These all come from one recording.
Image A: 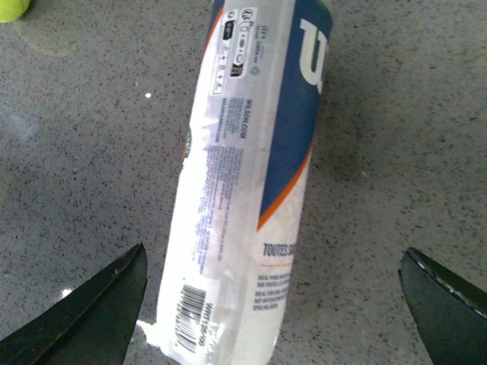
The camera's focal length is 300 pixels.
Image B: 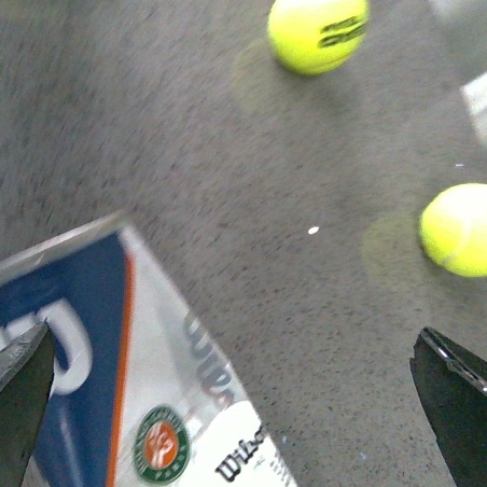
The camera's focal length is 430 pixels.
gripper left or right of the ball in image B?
left
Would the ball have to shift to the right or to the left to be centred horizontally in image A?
right
